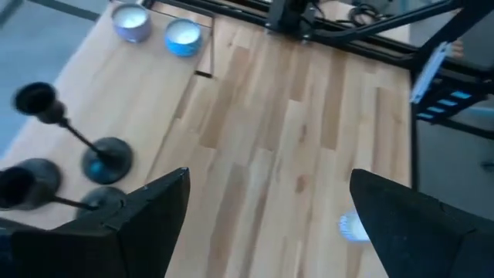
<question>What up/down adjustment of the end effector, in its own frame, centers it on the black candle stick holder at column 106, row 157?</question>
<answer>down: 82 mm</answer>
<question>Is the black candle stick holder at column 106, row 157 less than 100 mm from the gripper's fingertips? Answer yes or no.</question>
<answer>no</answer>
